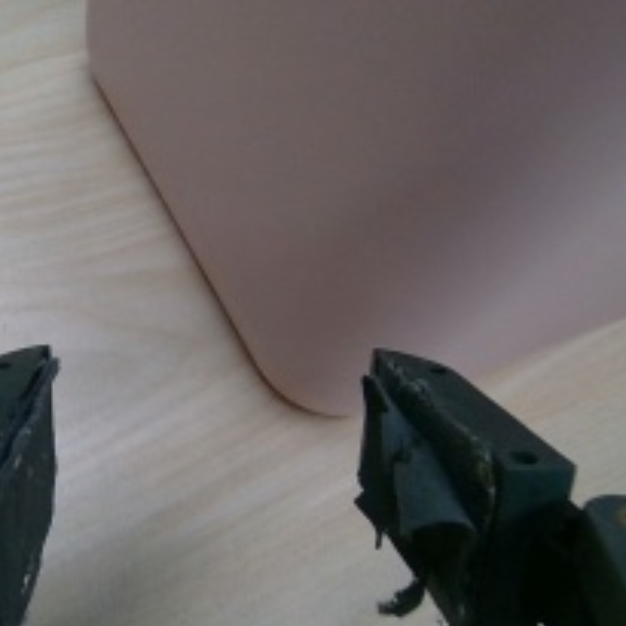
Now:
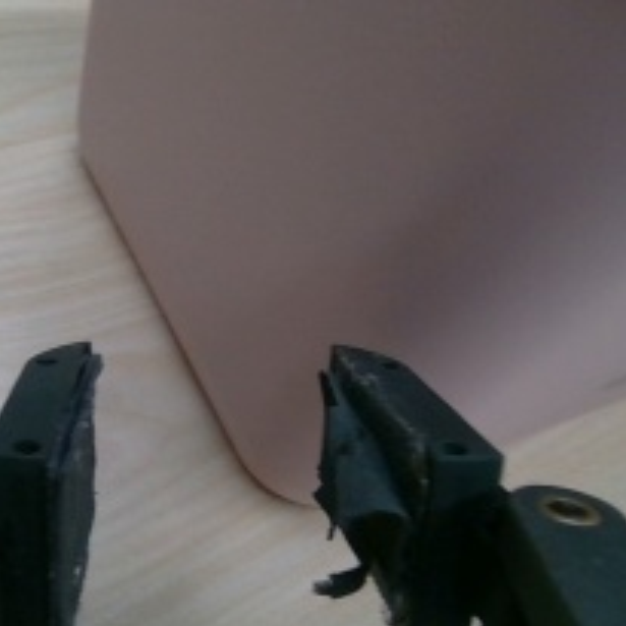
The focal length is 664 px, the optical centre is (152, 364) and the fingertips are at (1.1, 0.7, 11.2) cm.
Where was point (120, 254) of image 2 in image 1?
[135, 172]
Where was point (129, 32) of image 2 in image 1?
out of view
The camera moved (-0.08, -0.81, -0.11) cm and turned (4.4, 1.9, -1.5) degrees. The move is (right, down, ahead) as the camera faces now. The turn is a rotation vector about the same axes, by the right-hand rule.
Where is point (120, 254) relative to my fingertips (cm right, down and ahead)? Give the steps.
Match in image 1: (135, 172)
Lens distortion: small
With the camera's turn undone = (135, 172) rotated by (-4.4, -1.9, 1.5) degrees = (118, 225)
Shift in y = 225 - 254 = -29 px
Pixels from centre = 225 - 364 = -139 px
Depth = (focal length * move down - pixels from centre * move ahead) / shift = (664 * (-0.81) - (-139) * (-0.11)) / (-29) = (-537.84 - 15.29) / (-29) = -553.13 / (-29) = 19.1 cm
Right of the camera = (x - centre x) * depth / focal length = (120 - 152) * 19.1 / 664 = -0.9 cm
Down from the camera = (y - centre y) * depth / focal length = (254 - 364) * 19.1 / 664 = -3.2 cm
From the fingertips = (right, down, depth) - fingertips = (-0.9, -3.2, 19.1) - (1.1, 0.7, 11.2) = (-2.0, -3.9, 7.9) cm
If I closed now, would that point be between the fingertips? no
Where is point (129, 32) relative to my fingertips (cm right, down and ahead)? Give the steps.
Match in image 1: out of view, so can't triangulate
Depth by eye: about 16.7 cm
Right of the camera = (x - centre x) * depth / focal length = (129 - 152) * 16.7 / 664 = -0.6 cm
Down from the camera = (y - centre y) * depth / focal length = (32 - 364) * 16.7 / 664 = -8.3 cm
From the fingertips = (right, down, depth) - fingertips = (-0.6, -8.3, 16.7) - (1.1, 0.7, 11.2) = (-1.7, -9.0, 5.5) cm
If I closed now, would that point be between the fingertips? no
